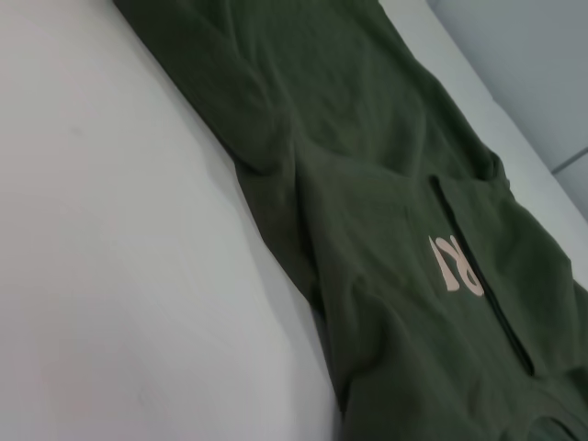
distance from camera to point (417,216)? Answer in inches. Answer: 15.7 in
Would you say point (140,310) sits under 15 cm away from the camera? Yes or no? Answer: no
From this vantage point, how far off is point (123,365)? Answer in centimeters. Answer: 17.8 cm
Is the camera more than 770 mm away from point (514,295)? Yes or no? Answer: no
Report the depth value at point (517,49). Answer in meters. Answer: 0.970 m
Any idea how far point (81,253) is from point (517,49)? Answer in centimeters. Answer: 95.7 cm
